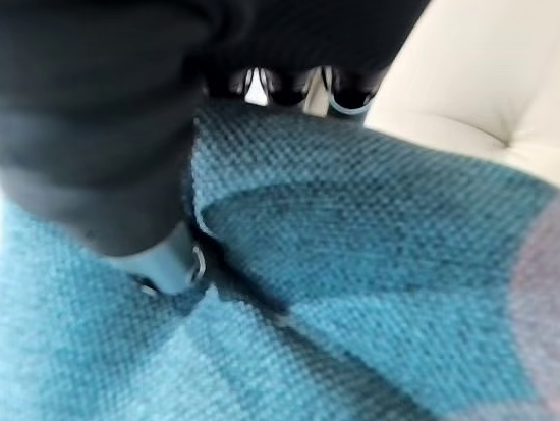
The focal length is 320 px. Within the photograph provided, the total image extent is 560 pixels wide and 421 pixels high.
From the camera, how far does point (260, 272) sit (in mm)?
93

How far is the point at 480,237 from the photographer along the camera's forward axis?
0.278 ft

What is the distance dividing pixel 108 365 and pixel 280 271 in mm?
60

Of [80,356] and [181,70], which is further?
[80,356]

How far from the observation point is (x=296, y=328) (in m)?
0.088

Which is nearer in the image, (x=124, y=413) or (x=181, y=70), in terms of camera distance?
(x=181, y=70)

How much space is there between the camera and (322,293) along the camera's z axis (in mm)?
90

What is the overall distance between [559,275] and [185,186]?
0.324 feet

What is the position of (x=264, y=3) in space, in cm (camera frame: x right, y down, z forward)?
(-0.3, -3.6, 5.9)

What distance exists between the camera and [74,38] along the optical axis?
0.128ft

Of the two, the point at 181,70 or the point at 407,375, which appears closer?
the point at 181,70

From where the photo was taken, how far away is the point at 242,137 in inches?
3.71

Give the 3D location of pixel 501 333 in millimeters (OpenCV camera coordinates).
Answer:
(54, 30, 81)

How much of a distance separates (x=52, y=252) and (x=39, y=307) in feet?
0.058

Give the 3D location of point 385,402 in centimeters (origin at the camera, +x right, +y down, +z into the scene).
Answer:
(2.6, 4.7, 7.9)

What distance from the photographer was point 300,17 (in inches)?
2.55

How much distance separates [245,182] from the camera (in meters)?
0.092

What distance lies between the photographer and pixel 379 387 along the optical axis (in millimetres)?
81

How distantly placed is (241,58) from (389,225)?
55 millimetres

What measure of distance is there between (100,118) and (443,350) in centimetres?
8.9

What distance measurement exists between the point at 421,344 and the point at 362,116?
0.076 meters
